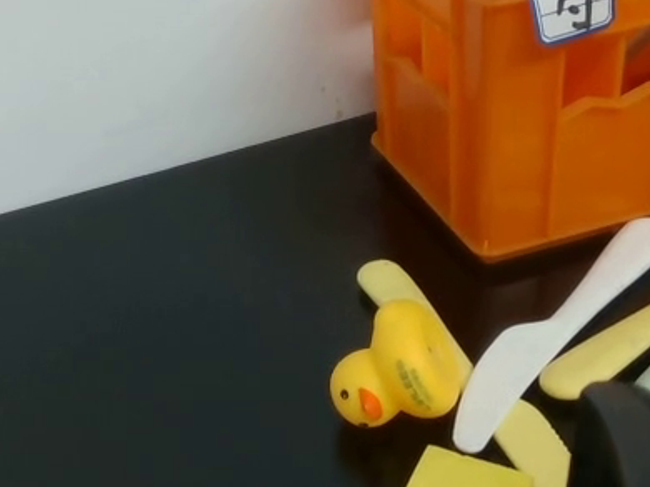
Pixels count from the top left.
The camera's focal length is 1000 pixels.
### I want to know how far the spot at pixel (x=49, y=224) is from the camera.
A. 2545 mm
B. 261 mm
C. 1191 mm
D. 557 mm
D.

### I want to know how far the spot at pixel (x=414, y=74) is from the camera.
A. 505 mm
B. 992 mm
A.

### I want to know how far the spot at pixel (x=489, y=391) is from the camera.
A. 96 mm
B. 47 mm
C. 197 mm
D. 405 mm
D.

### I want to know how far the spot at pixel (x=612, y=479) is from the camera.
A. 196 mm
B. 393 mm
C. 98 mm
C.

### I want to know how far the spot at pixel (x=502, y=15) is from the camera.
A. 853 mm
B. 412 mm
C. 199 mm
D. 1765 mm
B.

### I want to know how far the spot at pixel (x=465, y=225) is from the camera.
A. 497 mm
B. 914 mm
A.

